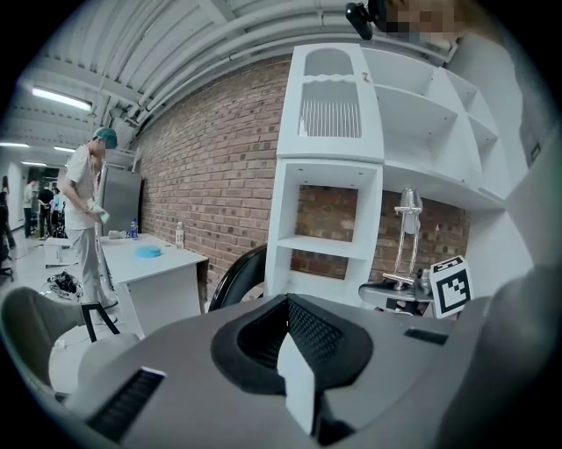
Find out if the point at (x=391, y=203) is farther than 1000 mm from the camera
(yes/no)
no
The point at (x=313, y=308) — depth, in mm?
79
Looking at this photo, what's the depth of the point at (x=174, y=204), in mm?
993
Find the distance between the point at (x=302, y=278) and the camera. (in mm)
584
